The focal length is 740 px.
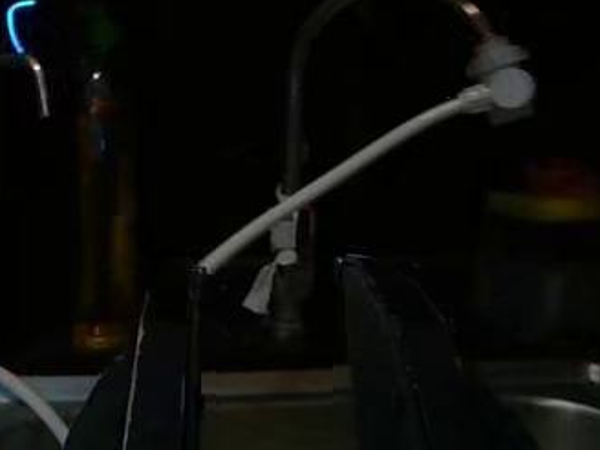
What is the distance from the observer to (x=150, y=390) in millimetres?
76

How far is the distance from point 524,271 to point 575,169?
0.320 ft

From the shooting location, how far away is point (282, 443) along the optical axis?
58.4 centimetres

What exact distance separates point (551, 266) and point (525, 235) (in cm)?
3.4

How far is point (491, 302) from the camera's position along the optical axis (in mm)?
695

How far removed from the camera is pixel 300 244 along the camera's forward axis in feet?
1.97

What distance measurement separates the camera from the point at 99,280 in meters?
0.59

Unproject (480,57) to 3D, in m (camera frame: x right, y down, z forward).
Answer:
(0.128, -0.121, 0.542)

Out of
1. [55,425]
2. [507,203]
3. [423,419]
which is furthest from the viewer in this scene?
[507,203]

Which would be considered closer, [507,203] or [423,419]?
[423,419]

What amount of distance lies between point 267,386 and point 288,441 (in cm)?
4.3

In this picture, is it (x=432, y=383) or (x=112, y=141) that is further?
(x=112, y=141)

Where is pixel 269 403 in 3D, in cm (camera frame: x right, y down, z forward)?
(-2.5, 13.6, 58.2)

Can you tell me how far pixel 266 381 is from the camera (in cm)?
59.4

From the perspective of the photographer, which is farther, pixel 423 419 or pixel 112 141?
pixel 112 141

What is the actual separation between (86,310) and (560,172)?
412mm

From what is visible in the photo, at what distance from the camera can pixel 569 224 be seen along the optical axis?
0.66 meters

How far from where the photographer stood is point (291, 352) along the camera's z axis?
62.3 cm

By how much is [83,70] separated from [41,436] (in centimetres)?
27.8

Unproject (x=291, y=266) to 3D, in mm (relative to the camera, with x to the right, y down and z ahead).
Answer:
(-8, 32, 599)

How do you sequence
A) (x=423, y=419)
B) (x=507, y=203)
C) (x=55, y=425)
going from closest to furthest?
(x=423, y=419), (x=55, y=425), (x=507, y=203)

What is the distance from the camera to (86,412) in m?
0.07

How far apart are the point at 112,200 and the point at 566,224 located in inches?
14.99
